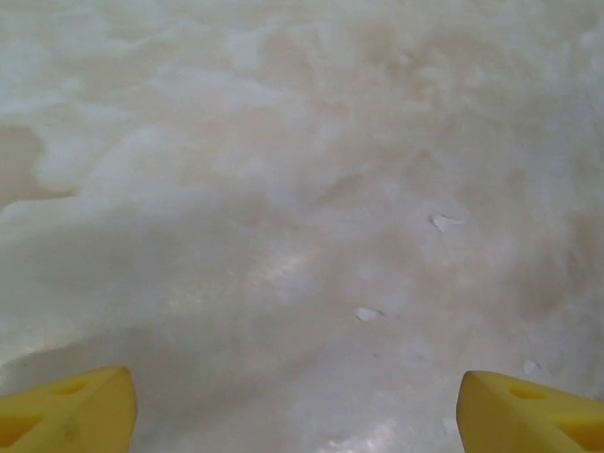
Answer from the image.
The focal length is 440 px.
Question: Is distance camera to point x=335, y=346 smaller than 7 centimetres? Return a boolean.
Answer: false

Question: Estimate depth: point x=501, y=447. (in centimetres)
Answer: 8 centimetres

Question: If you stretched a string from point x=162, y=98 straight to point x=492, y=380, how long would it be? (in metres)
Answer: 0.13 metres

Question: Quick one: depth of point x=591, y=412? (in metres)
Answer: 0.07 metres

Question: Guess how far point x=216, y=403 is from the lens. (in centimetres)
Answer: 13 centimetres

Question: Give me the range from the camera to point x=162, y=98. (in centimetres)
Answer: 14 centimetres

